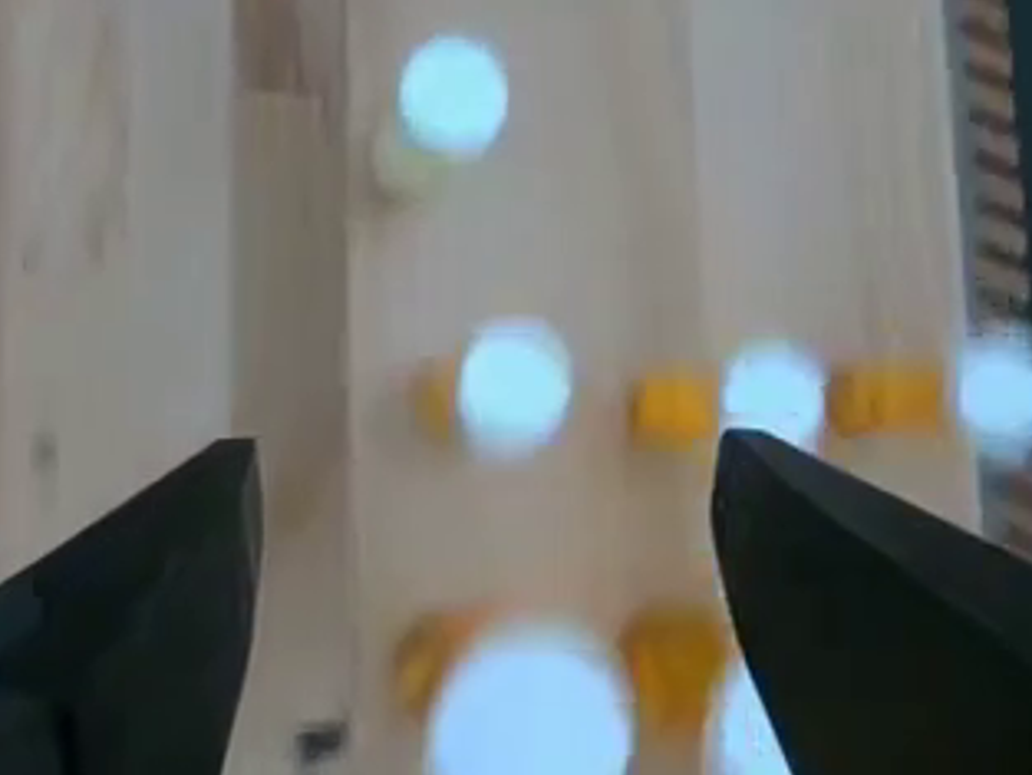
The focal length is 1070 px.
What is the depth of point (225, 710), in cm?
9.3
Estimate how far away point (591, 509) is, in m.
0.306
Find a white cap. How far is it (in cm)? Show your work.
Pixel: (532, 707)
Edge pixels: (426, 746), (631, 746)
Size in the image = 631 - 426 = 205 px
Physical size ~ 4.6 cm
Depth = focal length * physical size / size in the image = 1070 * 4.6 / 205 = 24.0 cm
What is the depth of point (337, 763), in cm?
42.6
